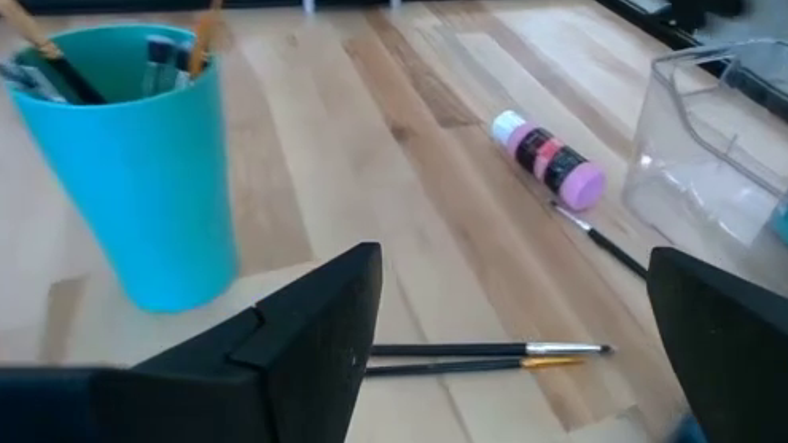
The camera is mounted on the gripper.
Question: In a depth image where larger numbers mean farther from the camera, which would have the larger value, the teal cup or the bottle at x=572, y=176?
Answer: the bottle

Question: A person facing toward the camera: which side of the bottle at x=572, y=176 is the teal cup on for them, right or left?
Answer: right

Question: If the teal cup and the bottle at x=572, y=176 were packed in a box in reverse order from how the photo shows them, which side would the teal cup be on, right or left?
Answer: right

